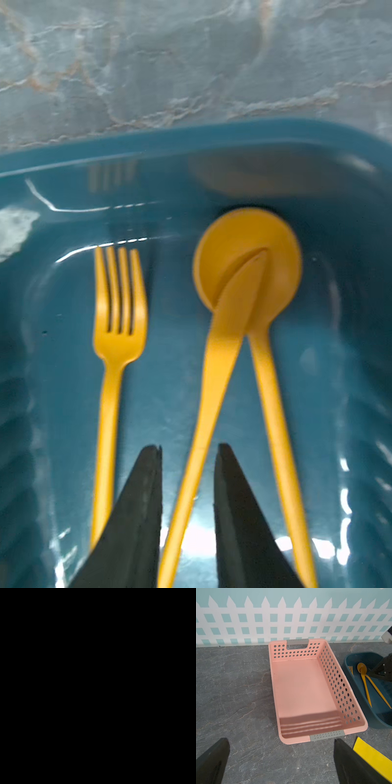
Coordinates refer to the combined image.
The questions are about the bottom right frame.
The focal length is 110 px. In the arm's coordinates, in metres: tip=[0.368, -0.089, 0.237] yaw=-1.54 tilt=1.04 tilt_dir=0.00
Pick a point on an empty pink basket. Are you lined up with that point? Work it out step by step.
Empty pink basket: at (301, 689)
Where the gripper would land if it went straight down: (274, 754)
Error right in the image ~ 0.090 m
Error up in the image ~ 0.179 m
Image right, in the arm's axes = (cos(yaw), sin(yaw)) = (cos(-1.54), sin(-1.54)) = (0.031, -1.000)
Image up, in the arm's axes = (-sin(yaw), cos(yaw)) = (1.000, 0.031)
Move = error right * image right + error up * image up = 0.090 * (0.031, -1.000) + 0.179 * (1.000, 0.031) = (0.182, -0.084) m
Target = tip + move = (0.368, -0.089) + (0.182, -0.084) = (0.550, -0.173) m
Distance to move = sqrt(0.182**2 + (-0.084)**2) = 0.200 m
Lined up (within 0.02 m)? 0.200 >= 0.02, so no
